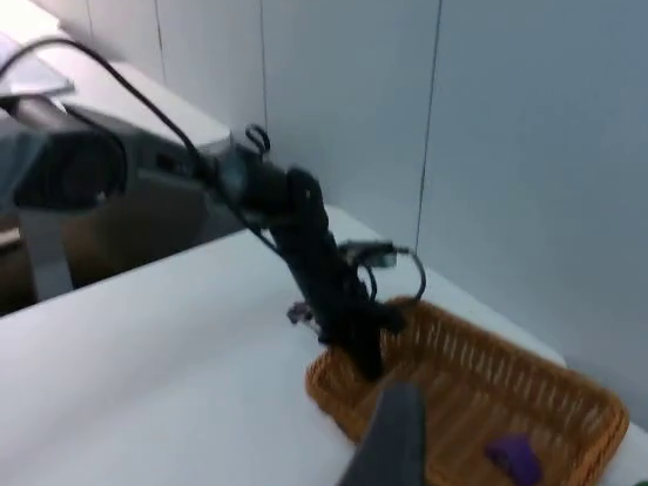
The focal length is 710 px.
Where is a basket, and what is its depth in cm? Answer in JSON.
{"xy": [564, 407], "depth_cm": 77.7}
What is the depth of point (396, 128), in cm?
103.4
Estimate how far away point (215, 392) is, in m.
0.823
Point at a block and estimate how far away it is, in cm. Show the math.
Position in the image: (513, 458)
Edges: (505, 472), (529, 447)
Size in the image = sqrt((529 - 505)^2 + (472 - 447)^2) = 35 px
Physical size: about 3.6 cm
Depth = focal length * physical size / size in the image = 710 * 3.6 / 35 = 73.0 cm
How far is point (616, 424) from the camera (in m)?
0.727
